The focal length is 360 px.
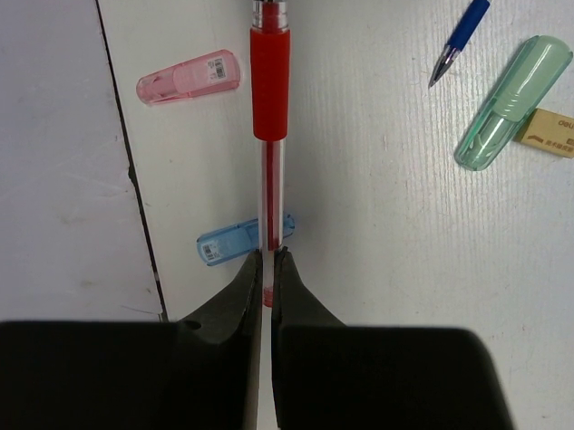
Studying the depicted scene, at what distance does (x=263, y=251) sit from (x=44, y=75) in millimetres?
291

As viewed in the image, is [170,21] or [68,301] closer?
[170,21]

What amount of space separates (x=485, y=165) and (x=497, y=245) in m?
0.060

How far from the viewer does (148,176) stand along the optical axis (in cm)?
30.5

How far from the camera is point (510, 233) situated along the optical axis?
0.803ft

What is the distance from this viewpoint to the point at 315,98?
256 millimetres

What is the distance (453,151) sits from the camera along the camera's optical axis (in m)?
0.242

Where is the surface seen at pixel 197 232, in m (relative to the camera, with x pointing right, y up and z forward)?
(-0.077, -0.015, 0.305)

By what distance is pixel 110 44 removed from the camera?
0.285 m

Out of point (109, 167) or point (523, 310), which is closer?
point (523, 310)

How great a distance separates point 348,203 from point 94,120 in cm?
22.4

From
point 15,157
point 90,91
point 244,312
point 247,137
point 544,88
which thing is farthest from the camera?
point 15,157

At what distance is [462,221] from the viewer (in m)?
0.251

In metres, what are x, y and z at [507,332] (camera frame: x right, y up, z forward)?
(0.165, -0.088, 0.261)

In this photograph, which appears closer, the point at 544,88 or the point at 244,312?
the point at 244,312

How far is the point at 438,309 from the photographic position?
0.270 m

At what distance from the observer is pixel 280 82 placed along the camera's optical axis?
0.309ft

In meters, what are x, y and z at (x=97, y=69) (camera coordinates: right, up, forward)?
(-0.155, 0.119, 0.289)

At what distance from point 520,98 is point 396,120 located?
73 millimetres

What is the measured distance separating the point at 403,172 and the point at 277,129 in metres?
0.174

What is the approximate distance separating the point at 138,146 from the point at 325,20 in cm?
17.9

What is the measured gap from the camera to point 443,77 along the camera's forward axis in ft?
0.763

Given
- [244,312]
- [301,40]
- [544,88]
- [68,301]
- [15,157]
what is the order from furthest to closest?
[68,301], [15,157], [301,40], [544,88], [244,312]
